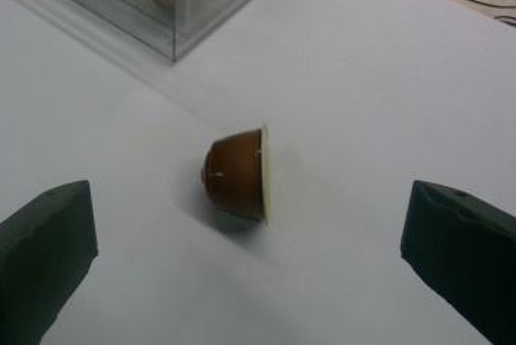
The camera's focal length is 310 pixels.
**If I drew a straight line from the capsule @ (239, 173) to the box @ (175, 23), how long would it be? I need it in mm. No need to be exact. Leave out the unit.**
124

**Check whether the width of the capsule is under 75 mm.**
Yes

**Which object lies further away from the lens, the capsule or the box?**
box

